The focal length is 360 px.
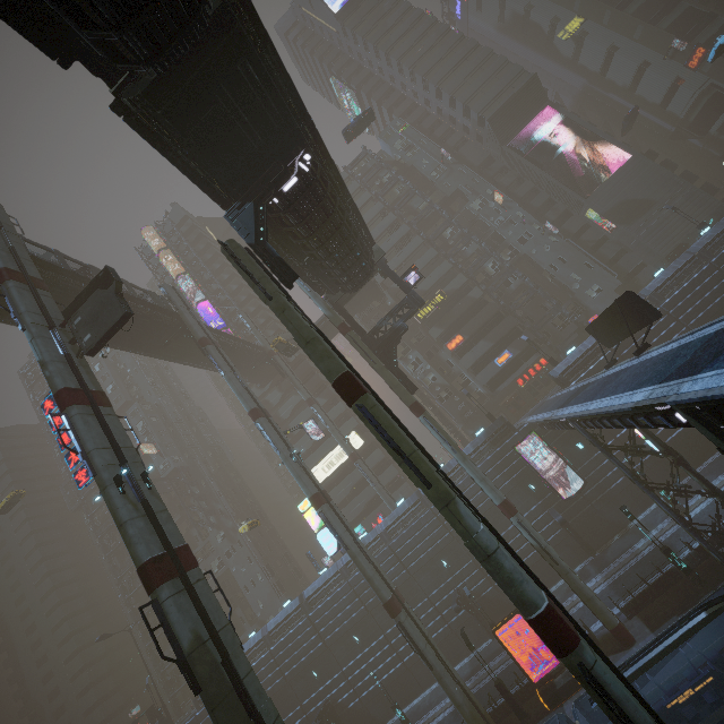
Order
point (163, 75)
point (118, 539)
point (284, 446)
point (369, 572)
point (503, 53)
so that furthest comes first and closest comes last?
point (503, 53) > point (118, 539) > point (284, 446) > point (369, 572) > point (163, 75)

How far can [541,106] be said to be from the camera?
5353cm

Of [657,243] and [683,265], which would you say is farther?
[657,243]

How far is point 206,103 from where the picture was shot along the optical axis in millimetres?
13000

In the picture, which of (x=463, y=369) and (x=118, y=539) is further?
(x=118, y=539)

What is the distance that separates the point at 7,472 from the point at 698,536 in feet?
363

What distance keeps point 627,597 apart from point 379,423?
86.0 ft

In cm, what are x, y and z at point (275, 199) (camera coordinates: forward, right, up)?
(1691, -404, 758)

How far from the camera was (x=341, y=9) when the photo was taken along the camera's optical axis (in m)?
63.4

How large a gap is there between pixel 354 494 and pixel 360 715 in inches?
913

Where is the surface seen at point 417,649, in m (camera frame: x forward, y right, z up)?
(24.16, 3.74, -19.21)

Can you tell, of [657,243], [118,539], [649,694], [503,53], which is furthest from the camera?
[503,53]

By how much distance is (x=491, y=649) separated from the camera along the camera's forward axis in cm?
3234

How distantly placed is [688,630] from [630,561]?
61.7 feet

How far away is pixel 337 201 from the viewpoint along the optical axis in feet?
64.5

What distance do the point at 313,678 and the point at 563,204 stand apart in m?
67.9

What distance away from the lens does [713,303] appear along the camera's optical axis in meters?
33.8

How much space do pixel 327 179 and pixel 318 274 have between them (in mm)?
6887

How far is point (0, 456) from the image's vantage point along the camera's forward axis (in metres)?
77.4

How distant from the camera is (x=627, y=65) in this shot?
198 feet

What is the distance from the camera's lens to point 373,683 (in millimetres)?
36312

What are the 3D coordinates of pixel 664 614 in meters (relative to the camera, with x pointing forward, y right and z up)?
(21.48, 17.96, -15.01)

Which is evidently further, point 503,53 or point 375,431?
point 503,53
